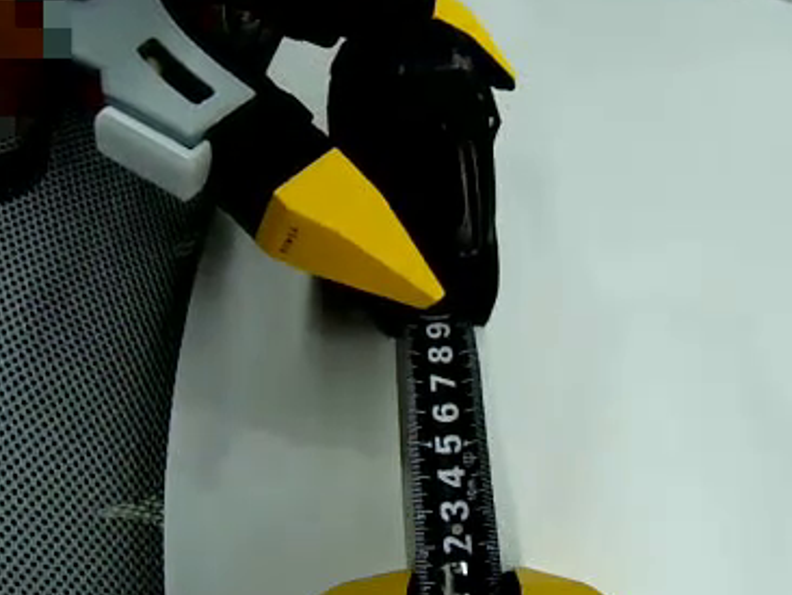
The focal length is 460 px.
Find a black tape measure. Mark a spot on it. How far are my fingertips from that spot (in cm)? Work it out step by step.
Where the fingertips would meet: at (476, 552), depth ≈ 12.5 cm
Black tape measure: at (455, 561), depth ≈ 10.9 cm
Ahead = object depth − fingertip depth = 10.9 − 12.5 = -1.6 cm
Right of the fingertips ≈ -0.6 cm
Down from the fingertips ≈ -0.5 cm
Straight-line distance = √(ahead² + right² + down²) = √((-1.6)² + (-0.6)² + (-0.5)²) = 1.8 cm
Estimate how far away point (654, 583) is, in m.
0.120
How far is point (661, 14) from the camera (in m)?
0.278
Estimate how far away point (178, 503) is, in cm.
13.9
